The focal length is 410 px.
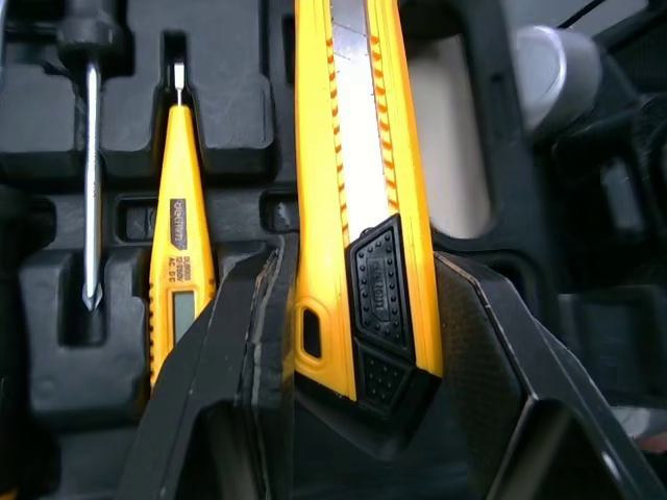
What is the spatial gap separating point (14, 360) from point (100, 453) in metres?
0.032

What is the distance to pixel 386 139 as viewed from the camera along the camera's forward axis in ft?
0.317

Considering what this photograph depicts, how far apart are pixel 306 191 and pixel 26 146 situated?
0.267 feet

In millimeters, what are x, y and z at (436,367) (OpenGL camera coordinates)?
(21, -24, -83)

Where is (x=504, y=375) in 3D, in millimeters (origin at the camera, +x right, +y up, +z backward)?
(26, -20, -61)

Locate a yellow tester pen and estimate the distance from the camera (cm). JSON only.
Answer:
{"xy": [179, 261], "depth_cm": 11.0}

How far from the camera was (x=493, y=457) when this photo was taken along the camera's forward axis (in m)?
0.064

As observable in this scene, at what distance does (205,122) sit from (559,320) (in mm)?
122

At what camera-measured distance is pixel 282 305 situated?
70mm

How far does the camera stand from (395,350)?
0.275 feet

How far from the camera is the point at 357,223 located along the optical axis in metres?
0.092

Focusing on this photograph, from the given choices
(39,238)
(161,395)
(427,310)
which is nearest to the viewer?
(161,395)

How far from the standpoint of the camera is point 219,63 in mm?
124

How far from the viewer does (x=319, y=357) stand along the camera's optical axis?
8.8 centimetres

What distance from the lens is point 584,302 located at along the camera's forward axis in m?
0.122

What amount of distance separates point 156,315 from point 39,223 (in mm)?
46

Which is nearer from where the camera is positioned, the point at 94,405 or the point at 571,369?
the point at 571,369

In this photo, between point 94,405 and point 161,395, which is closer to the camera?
point 161,395
